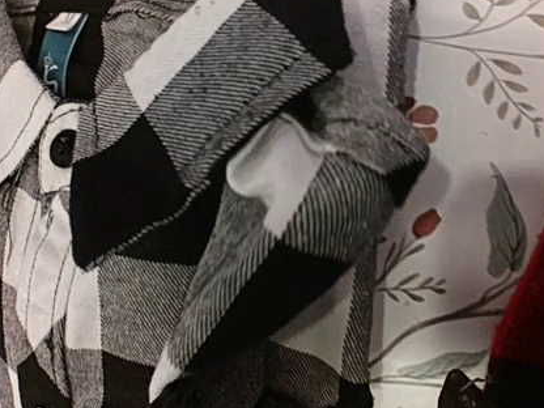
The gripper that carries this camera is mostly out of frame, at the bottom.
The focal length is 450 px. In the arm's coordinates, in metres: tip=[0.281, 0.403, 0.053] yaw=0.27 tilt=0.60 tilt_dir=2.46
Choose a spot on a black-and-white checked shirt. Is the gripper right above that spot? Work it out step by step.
Black-and-white checked shirt: at (160, 229)
Going straight down, the gripper lands at: (350, 358)
Offset right in the picture: about -0.045 m
Offset up in the picture: about 0.037 m
Picture right, in the arm's axes = (cos(yaw), sin(yaw)) = (cos(0.27), sin(0.27)) = (0.964, 0.267)
Picture up, in the arm's axes = (-sin(yaw), cos(yaw)) = (-0.267, 0.964)
Move = offset right * picture right + offset up * picture up = -0.045 * (0.964, 0.267) + 0.037 * (-0.267, 0.964) = (-0.053, 0.024) m
Target = tip + move = (0.281, 0.403) + (-0.053, 0.024) = (0.228, 0.427) m
Length of the move = sqrt((-0.053)^2 + 0.024^2) = 0.058 m
Lined up (within 0.02 m)? 0.058 >= 0.02, so no
